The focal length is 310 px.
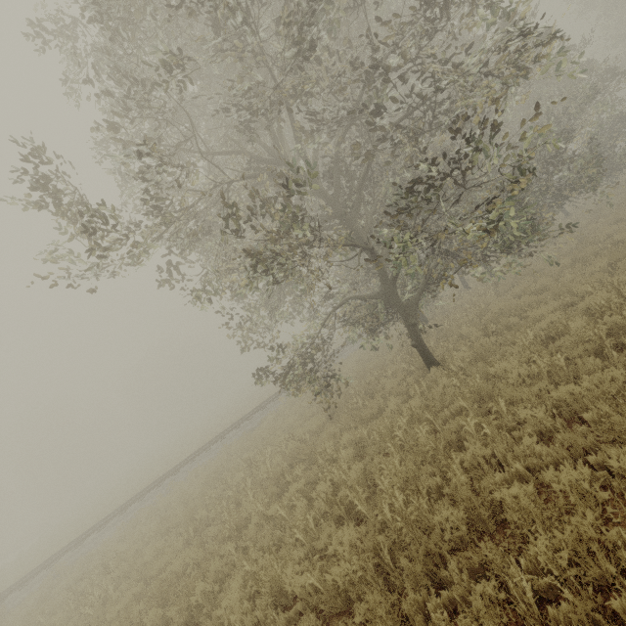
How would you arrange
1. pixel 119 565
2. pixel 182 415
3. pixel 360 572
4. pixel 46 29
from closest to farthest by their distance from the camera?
1. pixel 360 572
2. pixel 46 29
3. pixel 119 565
4. pixel 182 415

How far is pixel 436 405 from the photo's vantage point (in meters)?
8.40

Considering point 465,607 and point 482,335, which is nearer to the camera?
point 465,607

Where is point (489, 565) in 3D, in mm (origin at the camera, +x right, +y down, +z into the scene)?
(2214, 3171, 3926)

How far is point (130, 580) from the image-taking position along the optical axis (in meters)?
9.45

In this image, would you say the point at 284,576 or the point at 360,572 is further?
the point at 284,576

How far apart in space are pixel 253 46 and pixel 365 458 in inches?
408

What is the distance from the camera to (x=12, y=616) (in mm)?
13102

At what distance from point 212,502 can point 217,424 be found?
21.2 m

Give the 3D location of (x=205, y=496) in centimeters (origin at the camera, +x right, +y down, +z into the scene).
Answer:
(-423, 724, 1236)

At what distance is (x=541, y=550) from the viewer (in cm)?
344

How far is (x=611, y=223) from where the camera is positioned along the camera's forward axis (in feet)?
45.4

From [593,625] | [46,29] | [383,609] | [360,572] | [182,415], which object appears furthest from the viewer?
[182,415]

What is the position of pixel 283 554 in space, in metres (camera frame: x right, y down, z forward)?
(-0.57, 4.62, 6.00)

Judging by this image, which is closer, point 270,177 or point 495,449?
point 495,449

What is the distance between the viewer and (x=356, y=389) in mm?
12539

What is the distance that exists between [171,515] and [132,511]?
20.6ft

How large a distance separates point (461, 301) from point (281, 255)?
42.0 feet
